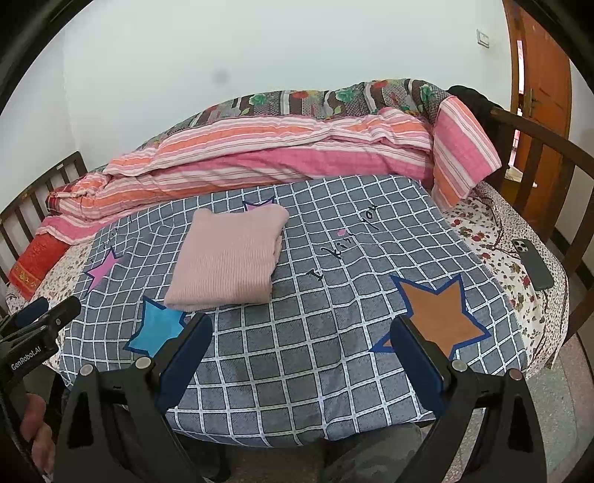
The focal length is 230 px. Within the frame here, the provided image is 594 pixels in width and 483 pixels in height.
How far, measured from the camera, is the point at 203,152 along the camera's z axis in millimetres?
551

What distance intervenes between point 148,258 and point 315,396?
1.536 ft

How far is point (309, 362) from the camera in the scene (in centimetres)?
26.9

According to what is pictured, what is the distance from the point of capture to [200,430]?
0.223 meters

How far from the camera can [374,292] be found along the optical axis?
32.1 centimetres

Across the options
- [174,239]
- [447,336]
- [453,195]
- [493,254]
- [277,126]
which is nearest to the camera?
[447,336]

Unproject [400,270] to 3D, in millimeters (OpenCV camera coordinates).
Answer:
(159, 29, 348)

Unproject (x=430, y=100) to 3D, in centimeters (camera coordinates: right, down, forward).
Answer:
(35.3, -41.8, 45.4)

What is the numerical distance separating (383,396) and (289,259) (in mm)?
272

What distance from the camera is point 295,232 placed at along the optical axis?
0.481 m

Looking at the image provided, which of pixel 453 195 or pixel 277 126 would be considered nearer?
pixel 453 195

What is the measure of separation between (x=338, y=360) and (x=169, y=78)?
1038 millimetres

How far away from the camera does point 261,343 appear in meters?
0.290

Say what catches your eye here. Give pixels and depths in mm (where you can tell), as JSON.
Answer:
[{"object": "orange door", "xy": [538, 74]}, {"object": "pink knitted garment", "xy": [230, 256], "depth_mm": 361}, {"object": "dark phone", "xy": [533, 264]}, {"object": "grey checked blanket", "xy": [334, 297], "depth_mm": 325}]

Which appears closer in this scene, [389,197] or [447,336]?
[447,336]

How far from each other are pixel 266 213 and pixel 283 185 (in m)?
0.162

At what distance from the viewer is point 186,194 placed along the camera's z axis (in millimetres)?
610

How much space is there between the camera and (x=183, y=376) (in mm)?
76
